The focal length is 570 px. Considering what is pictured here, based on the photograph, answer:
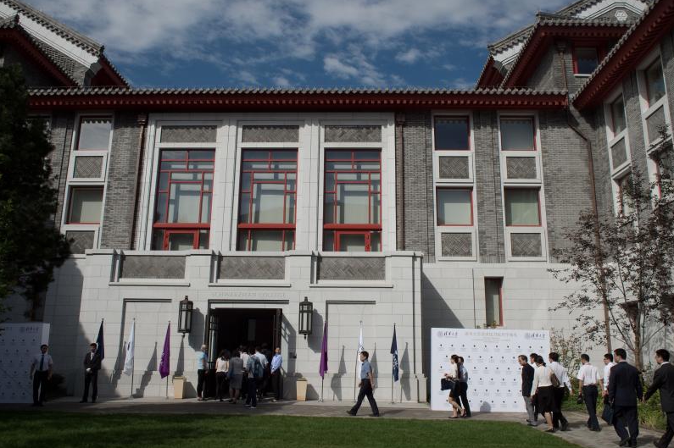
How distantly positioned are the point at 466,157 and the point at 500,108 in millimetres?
2332

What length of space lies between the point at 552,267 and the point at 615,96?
643cm

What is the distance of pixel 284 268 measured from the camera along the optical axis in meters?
18.4

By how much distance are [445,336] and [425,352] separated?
13.9 ft

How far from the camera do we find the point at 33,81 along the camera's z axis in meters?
24.0

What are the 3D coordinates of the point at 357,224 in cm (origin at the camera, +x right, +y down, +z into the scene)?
(75, 3, 2074)

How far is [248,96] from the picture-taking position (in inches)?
836

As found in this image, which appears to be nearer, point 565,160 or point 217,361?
point 217,361

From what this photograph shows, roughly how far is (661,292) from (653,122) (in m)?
5.76

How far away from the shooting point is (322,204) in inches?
819

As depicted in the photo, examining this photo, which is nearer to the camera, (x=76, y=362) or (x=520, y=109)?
(x=76, y=362)

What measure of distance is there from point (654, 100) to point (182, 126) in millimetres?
16539

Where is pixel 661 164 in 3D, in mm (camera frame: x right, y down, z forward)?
(8276, -1513, 14258)

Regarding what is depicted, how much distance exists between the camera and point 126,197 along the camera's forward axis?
21315 millimetres

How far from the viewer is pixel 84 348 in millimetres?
17761

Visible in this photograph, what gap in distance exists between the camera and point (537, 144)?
70.6 feet

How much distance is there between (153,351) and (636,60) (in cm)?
1793

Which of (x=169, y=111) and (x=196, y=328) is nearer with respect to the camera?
(x=196, y=328)

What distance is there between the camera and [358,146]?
21453mm

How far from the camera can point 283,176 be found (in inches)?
841

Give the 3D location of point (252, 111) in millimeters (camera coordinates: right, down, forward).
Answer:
(-3244, -4323, 21857)
